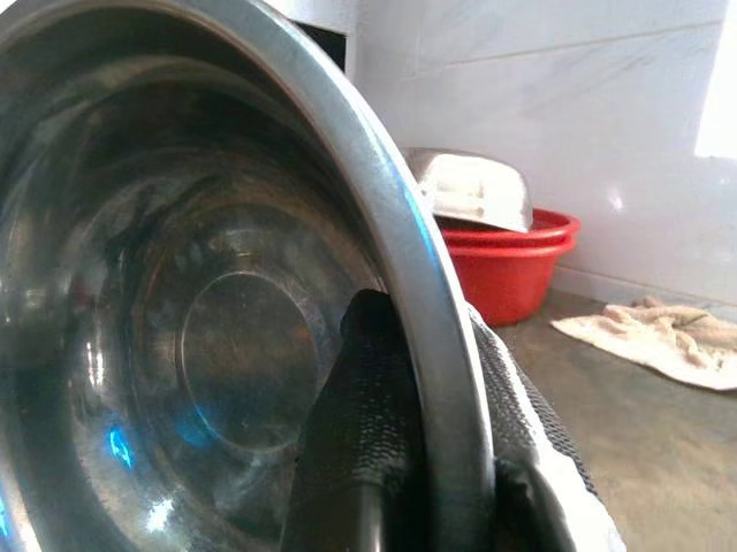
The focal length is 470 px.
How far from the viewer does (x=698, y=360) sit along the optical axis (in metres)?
0.431

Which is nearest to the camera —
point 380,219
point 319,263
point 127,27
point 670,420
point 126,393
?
point 380,219

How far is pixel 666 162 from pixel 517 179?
19.5 cm

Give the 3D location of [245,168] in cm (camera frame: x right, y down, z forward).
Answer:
(-3.1, -2.5, 11.6)

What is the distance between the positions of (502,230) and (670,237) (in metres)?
0.235

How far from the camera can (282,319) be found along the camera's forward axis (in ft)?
0.410

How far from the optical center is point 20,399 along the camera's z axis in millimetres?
135

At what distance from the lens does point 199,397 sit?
0.138 m

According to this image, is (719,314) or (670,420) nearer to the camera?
(670,420)

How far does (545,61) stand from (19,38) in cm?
69.4

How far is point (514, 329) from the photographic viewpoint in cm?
51.0

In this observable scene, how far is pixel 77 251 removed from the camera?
133 mm

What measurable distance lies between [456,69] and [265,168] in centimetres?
75.5

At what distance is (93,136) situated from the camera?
11.6 cm

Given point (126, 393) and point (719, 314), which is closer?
point (126, 393)

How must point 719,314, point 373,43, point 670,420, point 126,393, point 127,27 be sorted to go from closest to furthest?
point 127,27, point 126,393, point 670,420, point 719,314, point 373,43

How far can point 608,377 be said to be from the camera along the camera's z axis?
0.403m

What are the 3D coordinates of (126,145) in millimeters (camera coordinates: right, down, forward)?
(-63, -32, 119)

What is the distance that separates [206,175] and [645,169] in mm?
593

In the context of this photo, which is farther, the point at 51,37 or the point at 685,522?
the point at 685,522

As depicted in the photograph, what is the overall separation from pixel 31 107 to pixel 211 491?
0.108m

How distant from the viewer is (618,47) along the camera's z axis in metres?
0.581

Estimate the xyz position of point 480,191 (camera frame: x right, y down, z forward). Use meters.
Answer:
(0.117, -0.084, 0.497)
